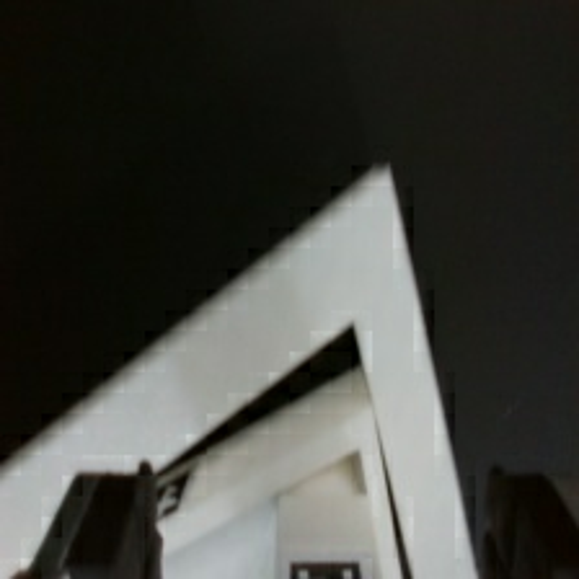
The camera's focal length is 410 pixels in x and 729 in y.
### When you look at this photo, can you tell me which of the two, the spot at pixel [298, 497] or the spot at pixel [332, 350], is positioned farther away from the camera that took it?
spot at pixel [332, 350]

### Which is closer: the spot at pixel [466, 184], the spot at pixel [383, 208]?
spot at pixel [383, 208]

